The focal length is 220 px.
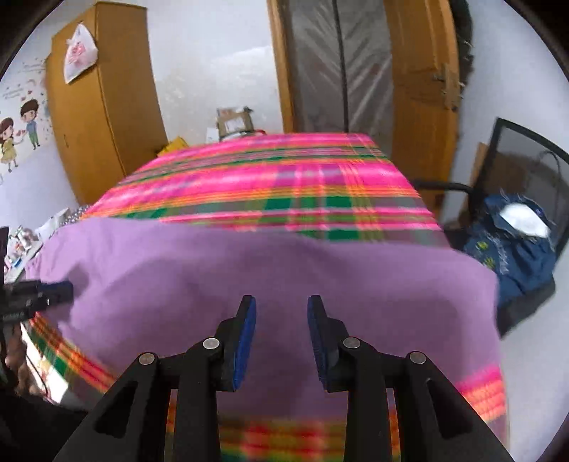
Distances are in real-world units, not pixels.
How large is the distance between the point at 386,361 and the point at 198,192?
37.0cm

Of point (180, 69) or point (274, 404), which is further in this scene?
point (180, 69)

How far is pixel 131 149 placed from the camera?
106.7 cm

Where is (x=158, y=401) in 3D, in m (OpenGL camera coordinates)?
(-0.042, -0.053, -0.051)

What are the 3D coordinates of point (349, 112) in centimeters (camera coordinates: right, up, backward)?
(52.1, 104.5, -145.3)

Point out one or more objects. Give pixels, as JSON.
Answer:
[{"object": "wooden wardrobe", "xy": [103, 92]}, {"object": "blue denim garment", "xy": [512, 242]}, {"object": "office chair", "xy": [526, 178]}]

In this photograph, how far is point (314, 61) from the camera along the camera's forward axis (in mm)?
1193

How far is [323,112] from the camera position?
1464 mm

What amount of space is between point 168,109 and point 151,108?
5.92 inches

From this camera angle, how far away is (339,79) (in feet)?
4.203

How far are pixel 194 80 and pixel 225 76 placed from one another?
0.248 meters

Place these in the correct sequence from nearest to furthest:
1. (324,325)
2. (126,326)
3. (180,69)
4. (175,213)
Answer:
(324,325) < (126,326) < (175,213) < (180,69)

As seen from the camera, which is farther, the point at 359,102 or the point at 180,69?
the point at 359,102

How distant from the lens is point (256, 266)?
0.165 m

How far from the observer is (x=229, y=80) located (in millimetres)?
1124

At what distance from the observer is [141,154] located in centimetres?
116.7

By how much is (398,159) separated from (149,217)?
1643mm

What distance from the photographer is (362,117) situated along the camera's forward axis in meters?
1.476
